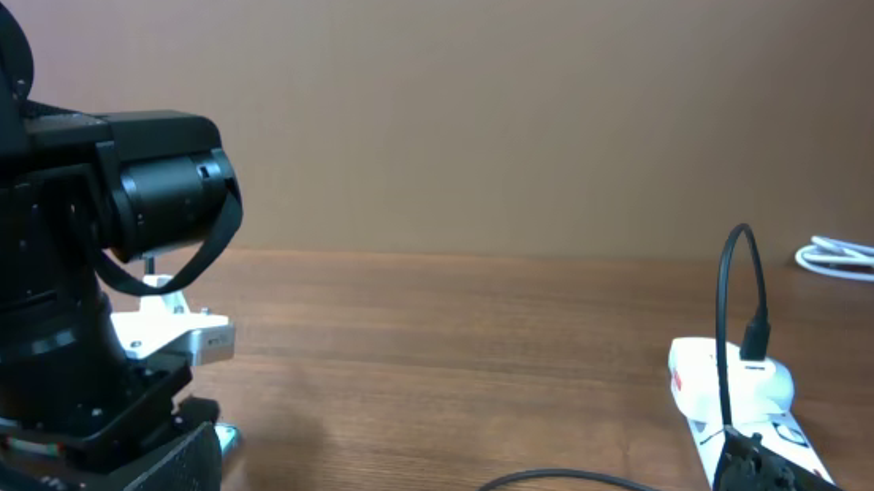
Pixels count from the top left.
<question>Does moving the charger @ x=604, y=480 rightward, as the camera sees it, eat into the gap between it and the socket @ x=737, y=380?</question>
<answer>Yes</answer>
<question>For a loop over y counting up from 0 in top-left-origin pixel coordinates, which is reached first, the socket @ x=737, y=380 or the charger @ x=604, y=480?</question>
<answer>The socket</answer>
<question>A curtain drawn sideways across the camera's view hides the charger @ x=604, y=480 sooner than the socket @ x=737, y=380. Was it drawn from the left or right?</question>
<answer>Left</answer>
